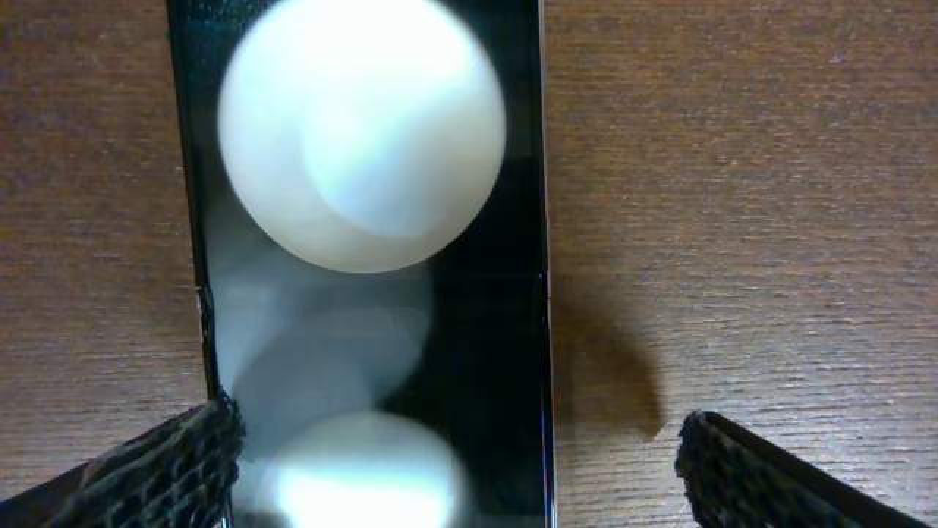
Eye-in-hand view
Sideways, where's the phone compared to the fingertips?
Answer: Roughly 15 mm to the left.
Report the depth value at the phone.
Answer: It's about 103 mm away.
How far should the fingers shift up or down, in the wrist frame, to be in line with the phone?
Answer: Just 8 mm up.
